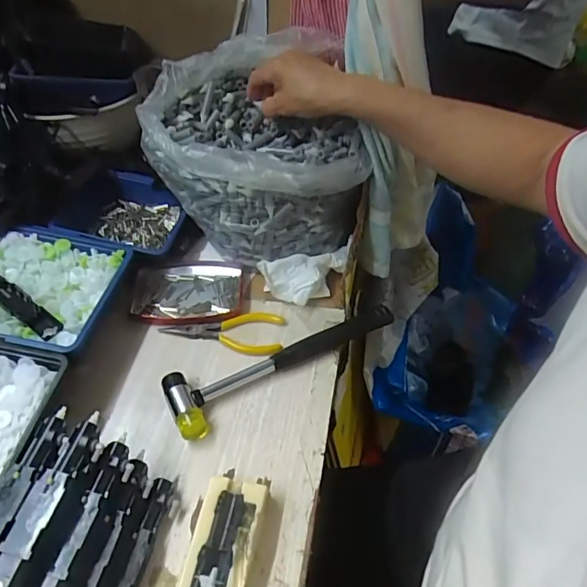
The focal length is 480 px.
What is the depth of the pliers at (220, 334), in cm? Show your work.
Opposite edges: (160, 332), (285, 319)
Actual span across the view ≈ 12.9 cm
Apparent span = √((285 − 160)² + (332 − 319)²) = 126 px
Depth = focal length × actual span ÷ apparent span = 480 × 12.9 ÷ 126 = 49.1 cm
